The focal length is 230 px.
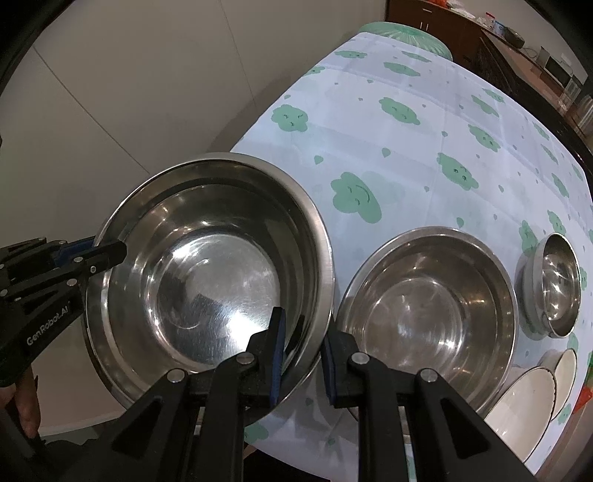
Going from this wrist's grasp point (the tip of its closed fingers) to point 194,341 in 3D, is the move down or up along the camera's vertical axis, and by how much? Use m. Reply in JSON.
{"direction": "down", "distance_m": 0.031}

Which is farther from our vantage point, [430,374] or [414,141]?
[414,141]

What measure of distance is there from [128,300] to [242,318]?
0.102 meters

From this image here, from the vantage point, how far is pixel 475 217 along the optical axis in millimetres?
212

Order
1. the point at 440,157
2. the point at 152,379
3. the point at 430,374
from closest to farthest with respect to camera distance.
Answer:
the point at 430,374
the point at 152,379
the point at 440,157

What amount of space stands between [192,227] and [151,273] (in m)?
0.055

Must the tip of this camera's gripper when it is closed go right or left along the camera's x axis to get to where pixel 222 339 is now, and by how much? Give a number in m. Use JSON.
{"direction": "left", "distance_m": 0.058}

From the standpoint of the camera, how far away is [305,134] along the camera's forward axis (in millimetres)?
264

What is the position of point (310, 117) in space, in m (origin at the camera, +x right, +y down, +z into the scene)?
(0.016, -0.190, 0.272)

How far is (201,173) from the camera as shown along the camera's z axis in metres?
0.151

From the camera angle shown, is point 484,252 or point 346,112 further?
point 346,112

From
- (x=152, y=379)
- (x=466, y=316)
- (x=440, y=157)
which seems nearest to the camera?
(x=152, y=379)

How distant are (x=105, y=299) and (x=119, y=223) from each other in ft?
0.207

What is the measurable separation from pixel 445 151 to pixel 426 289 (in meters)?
0.195

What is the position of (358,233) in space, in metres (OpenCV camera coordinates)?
(0.061, -0.023, 0.225)

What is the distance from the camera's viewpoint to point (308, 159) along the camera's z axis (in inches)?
9.99

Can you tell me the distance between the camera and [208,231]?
0.178 meters

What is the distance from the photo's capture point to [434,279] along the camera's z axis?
19.3 centimetres

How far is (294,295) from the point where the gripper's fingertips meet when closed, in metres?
0.021

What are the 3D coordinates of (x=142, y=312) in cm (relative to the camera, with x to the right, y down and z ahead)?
(-13.2, 4.8, 15.6)

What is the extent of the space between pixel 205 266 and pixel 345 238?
135 mm

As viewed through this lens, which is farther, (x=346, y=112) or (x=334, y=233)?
(x=346, y=112)

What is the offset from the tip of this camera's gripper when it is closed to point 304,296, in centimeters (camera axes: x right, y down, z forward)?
(0.2, -1.2, 0.4)

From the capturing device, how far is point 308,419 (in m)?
0.176

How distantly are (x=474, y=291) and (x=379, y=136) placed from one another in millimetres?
217

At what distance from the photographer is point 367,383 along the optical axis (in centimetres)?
6.3

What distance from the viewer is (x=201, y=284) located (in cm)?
17.0
